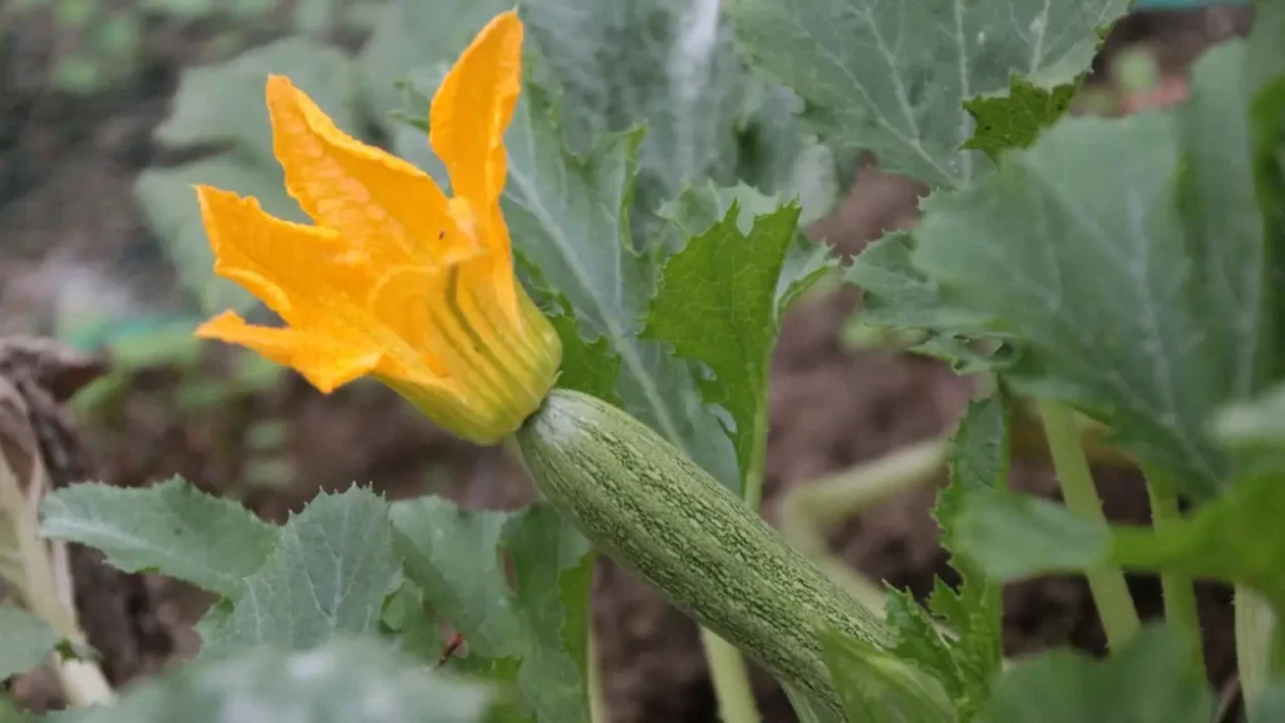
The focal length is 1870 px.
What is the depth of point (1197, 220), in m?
0.447
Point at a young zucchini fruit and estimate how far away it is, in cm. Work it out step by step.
Location: (689, 539)
Edge pixels: (532, 416), (885, 648)
Span in pixels = √((885 − 532)² + (648 − 416)²) = 422 px
Physical span ≈ 12.2 cm
Distance = focal length × physical span / span in pixels = 1870 × 12.2 / 422 = 54.1 cm
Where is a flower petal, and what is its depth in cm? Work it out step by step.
Location: (360, 185)
Edge pixels: (267, 107), (452, 261)
Span in pixels = √((452 − 267)² + (261 − 107)²) = 241 px
Physical span ≈ 6.7 cm
Distance = focal length × physical span / span in pixels = 1870 × 6.7 / 241 = 52.0 cm
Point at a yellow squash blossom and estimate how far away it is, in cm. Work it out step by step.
Location: (397, 255)
Edge pixels: (289, 82), (456, 432)
Span in pixels = √((456 − 289)² + (432 − 82)²) = 388 px
Physical span ≈ 10.6 cm
Distance = focal length × physical span / span in pixels = 1870 × 10.6 / 388 = 51.1 cm
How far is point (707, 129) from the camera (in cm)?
74.7
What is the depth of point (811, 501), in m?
0.883
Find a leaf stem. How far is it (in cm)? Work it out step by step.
Location: (1092, 512)
Edge pixels: (1052, 402), (1123, 643)
Span in pixels = √((1123 − 1052)² + (643 − 402)²) = 251 px
Physical span ≈ 8.1 cm
Distance = focal length × physical span / span in pixels = 1870 × 8.1 / 251 = 60.3 cm
